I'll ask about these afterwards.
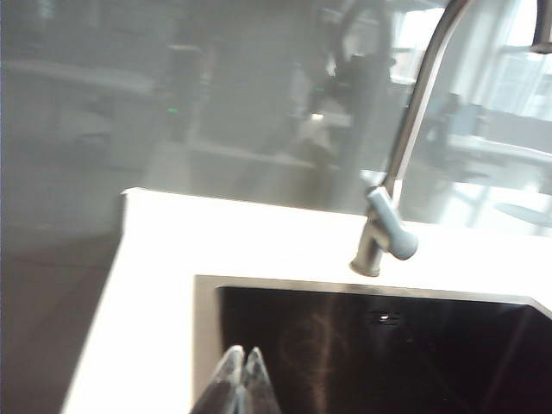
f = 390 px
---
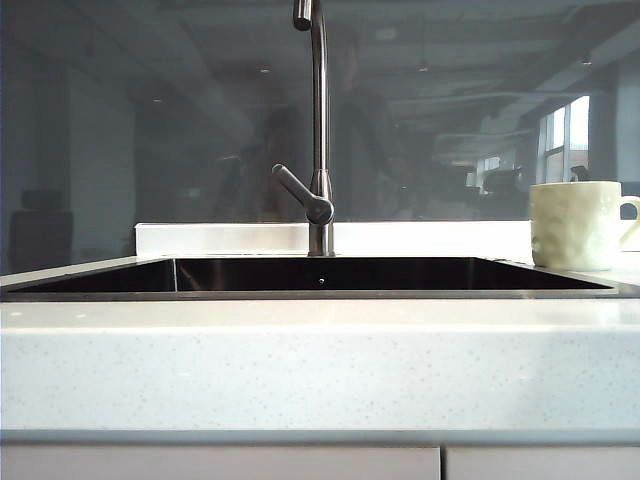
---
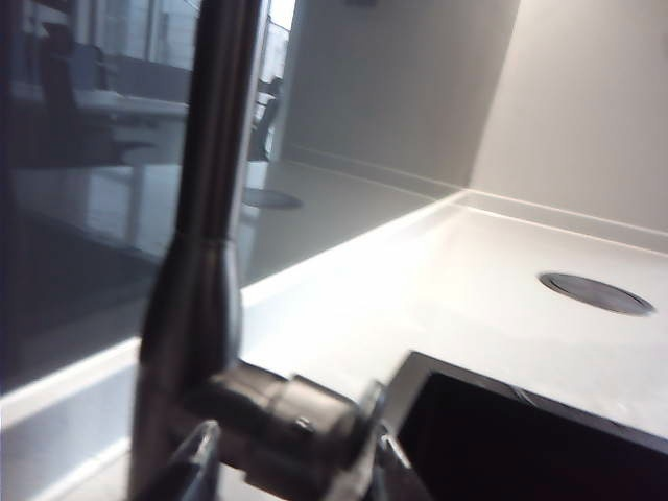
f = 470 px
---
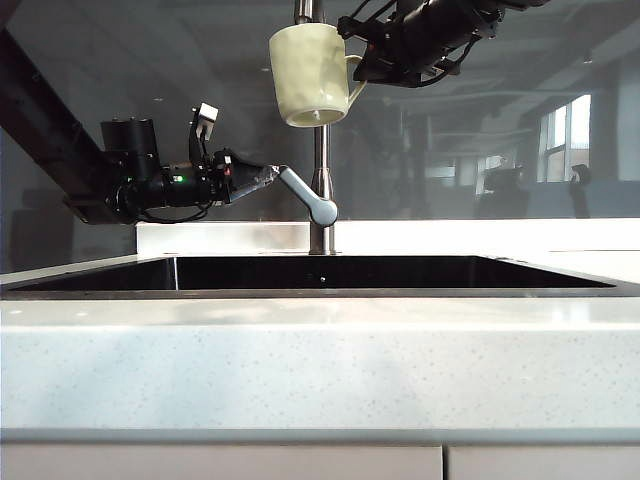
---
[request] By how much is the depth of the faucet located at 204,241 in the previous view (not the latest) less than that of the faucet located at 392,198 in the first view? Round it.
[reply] 34 cm
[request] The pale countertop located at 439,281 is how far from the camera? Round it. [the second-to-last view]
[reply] 65 cm
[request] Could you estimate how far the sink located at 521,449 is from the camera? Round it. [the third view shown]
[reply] 37 cm
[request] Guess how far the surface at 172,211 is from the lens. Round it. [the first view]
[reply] 56 cm
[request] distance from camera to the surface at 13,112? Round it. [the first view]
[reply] 47 cm
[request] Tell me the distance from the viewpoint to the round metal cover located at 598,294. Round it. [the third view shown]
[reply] 72 cm
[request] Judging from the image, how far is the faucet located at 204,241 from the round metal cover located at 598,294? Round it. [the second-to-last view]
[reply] 71 cm
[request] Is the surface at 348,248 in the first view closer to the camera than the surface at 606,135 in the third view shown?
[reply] Yes
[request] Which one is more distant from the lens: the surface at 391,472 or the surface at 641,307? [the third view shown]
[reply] The surface at 641,307
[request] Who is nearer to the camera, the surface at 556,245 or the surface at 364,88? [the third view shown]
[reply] The surface at 364,88
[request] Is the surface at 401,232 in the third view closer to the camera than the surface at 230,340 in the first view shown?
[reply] No
